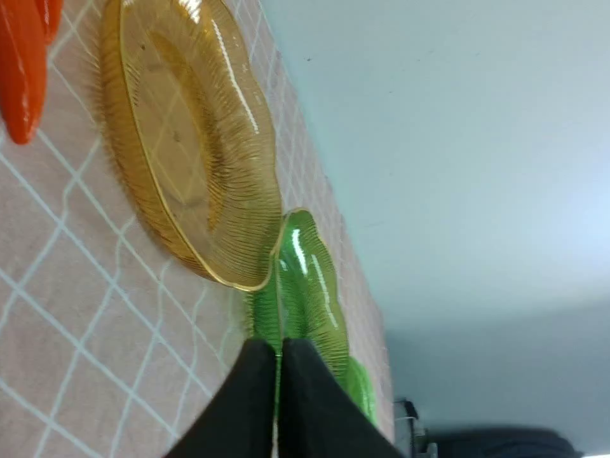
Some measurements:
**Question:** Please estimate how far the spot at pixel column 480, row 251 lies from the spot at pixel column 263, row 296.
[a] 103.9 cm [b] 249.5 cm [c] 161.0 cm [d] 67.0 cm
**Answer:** d

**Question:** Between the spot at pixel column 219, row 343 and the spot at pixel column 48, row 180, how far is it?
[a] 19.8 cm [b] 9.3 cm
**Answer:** a

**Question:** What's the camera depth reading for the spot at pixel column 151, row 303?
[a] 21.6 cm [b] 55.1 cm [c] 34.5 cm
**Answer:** c

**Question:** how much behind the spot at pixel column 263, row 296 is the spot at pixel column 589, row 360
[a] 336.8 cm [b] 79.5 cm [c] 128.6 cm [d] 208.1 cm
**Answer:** b

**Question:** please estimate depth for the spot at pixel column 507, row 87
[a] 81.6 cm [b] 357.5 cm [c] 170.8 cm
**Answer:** a

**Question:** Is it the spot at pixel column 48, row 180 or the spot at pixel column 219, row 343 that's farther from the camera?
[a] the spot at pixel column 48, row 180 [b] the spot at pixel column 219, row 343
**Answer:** b

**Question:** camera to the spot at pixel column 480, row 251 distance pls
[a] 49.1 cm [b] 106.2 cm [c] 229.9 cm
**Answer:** b

